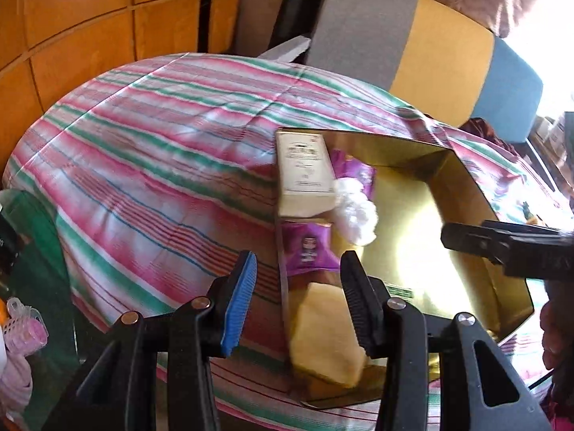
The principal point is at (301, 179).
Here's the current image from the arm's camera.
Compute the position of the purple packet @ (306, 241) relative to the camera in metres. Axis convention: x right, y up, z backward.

0.007, -0.041, -0.200

